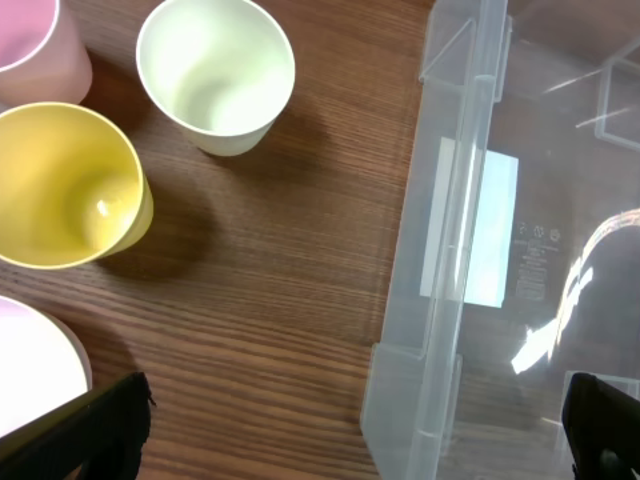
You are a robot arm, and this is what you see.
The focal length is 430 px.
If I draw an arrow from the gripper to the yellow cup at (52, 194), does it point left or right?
left

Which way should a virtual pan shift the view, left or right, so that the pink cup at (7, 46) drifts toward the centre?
left

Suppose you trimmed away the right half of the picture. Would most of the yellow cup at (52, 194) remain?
yes

